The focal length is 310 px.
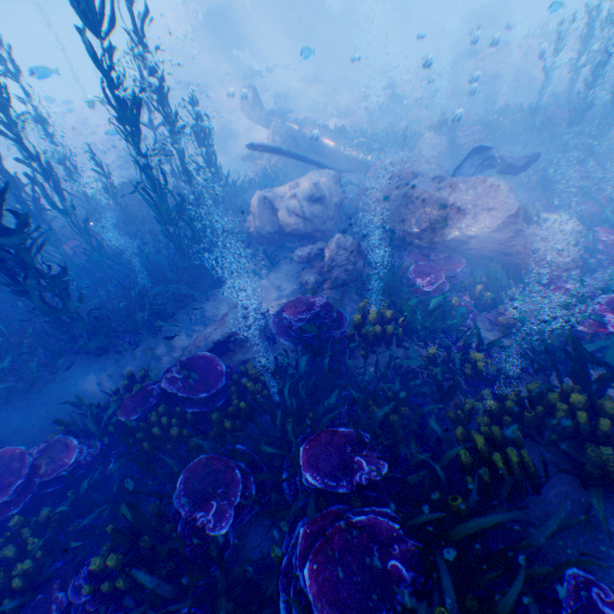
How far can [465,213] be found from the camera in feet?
25.5

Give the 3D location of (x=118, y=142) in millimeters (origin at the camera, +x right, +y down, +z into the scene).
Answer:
(-14325, -12502, 23328)

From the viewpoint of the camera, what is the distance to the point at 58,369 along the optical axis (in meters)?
6.74

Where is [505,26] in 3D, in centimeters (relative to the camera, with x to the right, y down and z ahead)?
(1072, -1518, 1661)

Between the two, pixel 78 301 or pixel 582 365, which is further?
pixel 78 301

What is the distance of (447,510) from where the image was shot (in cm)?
340

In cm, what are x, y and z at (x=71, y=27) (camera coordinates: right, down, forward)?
(-5658, -6718, 7375)

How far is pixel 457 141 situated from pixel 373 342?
1294 centimetres

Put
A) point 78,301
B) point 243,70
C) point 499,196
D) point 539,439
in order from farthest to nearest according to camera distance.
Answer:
1. point 243,70
2. point 499,196
3. point 78,301
4. point 539,439

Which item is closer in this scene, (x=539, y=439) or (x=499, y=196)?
(x=539, y=439)

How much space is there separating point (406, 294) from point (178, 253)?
650 cm

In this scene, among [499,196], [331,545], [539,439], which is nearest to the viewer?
[331,545]

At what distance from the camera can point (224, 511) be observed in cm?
407

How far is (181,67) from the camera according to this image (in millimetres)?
25469

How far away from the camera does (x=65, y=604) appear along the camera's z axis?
3951mm

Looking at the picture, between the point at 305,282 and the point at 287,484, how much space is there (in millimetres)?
5467

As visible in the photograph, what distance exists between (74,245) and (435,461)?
12.0 m

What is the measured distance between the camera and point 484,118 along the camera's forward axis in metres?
15.5

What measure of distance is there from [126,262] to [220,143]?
1827cm

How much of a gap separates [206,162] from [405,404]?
9.85 meters

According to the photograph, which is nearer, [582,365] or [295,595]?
[295,595]

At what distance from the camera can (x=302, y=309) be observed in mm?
7203

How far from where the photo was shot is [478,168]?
1029 centimetres
